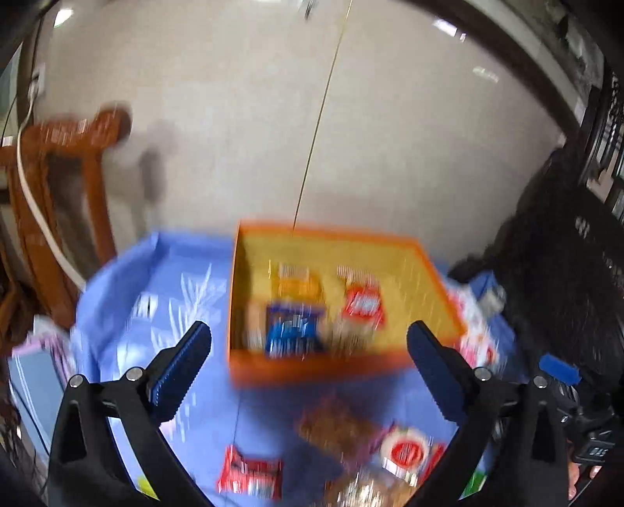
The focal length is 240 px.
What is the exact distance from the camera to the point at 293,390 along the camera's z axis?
0.306 m

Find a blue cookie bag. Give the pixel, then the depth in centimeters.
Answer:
(295, 332), 33.4 centimeters

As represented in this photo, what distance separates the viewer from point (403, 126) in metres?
0.337

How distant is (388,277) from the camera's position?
498mm

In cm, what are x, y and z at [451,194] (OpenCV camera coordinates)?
(29.9, -13.1, 42.8)

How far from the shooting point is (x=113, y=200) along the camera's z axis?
39.4 centimetres

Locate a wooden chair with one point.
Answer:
[36, 206]

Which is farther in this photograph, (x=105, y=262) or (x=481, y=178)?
(x=481, y=178)

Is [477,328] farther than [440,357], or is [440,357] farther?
[477,328]

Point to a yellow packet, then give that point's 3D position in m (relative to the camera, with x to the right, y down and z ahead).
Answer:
(298, 282), at (-0.017, 0.042, 0.395)

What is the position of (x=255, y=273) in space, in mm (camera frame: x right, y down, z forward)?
(-98, 30, 435)

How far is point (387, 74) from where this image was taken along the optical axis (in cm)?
27.6

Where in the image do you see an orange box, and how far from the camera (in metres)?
(440, 288), 0.369 metres

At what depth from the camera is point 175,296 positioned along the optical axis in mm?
368

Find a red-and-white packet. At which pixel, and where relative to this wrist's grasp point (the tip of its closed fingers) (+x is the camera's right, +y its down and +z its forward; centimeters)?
(364, 306), offset (10.0, 5.4, 28.4)

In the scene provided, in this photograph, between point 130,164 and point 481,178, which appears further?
point 481,178

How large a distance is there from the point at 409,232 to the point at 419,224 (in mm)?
30

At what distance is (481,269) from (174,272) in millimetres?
660

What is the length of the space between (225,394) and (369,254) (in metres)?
0.348

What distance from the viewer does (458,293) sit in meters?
0.408

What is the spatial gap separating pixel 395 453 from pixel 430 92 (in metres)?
0.555

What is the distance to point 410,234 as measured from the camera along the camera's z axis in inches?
19.70

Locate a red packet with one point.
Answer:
(249, 473)
